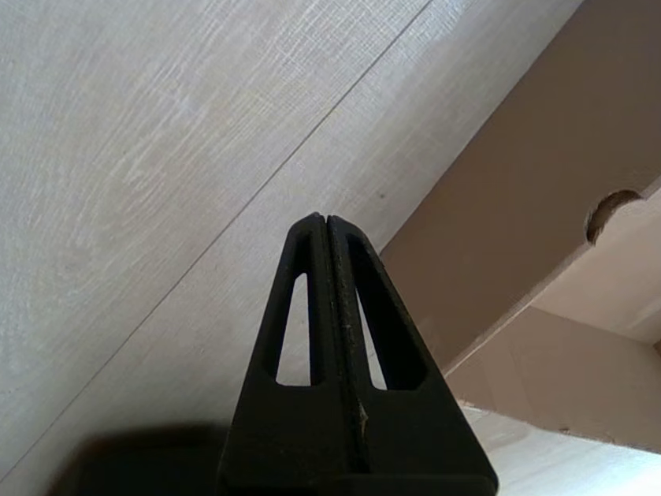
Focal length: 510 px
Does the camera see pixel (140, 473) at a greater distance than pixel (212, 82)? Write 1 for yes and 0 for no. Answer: 1
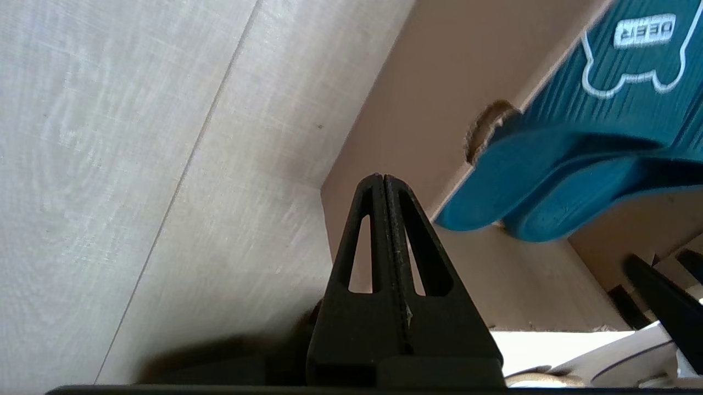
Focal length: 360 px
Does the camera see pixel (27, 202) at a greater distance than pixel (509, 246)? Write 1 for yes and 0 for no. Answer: 0
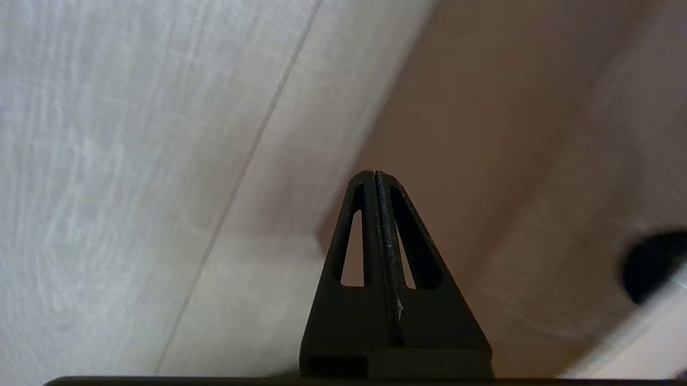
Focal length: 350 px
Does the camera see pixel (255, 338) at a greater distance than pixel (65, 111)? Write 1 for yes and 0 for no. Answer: 1
